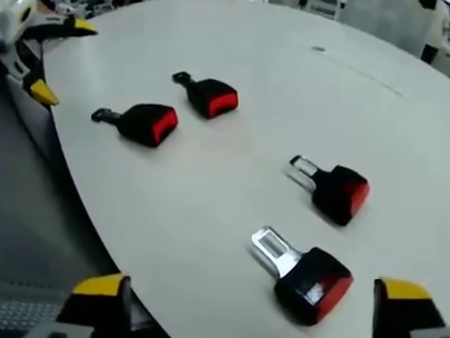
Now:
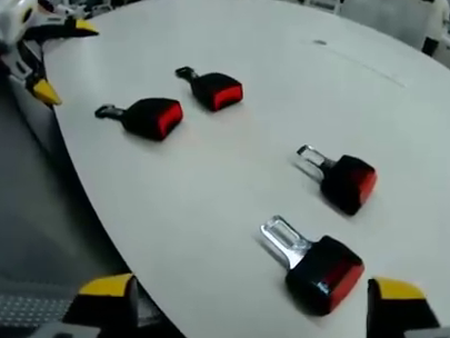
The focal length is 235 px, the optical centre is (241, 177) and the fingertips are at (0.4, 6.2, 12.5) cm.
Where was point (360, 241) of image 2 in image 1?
[350, 253]
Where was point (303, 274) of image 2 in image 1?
[291, 284]
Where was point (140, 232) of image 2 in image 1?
[133, 239]
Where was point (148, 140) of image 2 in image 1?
[142, 146]
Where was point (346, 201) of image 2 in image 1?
[337, 212]
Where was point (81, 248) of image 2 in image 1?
[75, 251]
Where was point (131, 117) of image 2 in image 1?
[127, 122]
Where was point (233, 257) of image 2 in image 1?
[224, 266]
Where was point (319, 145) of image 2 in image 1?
[313, 155]
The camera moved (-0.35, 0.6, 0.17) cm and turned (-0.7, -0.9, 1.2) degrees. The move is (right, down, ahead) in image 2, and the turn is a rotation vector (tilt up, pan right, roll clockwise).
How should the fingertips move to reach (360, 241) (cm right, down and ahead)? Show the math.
Match in image 1: (350, 253)
Lens distortion: too large to triangulate
Depth ≈ 19.0 cm
Right of the camera ≈ 10.9 cm
Down from the camera ≈ 5.9 cm
From the fingertips = (right, down, depth) - fingertips = (10.9, 5.9, 19.0) - (0.4, 6.2, 12.5) = (10.5, -0.3, 6.5) cm
Between the fingers? no
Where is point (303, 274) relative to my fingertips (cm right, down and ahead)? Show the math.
Match in image 1: (291, 284)
Lens distortion: too large to triangulate
Depth ≈ 15.3 cm
Right of the camera ≈ 4.4 cm
Down from the camera ≈ 6.8 cm
From the fingertips = (right, down, depth) - fingertips = (4.4, 6.8, 15.3) - (0.4, 6.2, 12.5) = (4.0, 0.6, 2.8) cm
Between the fingers? no
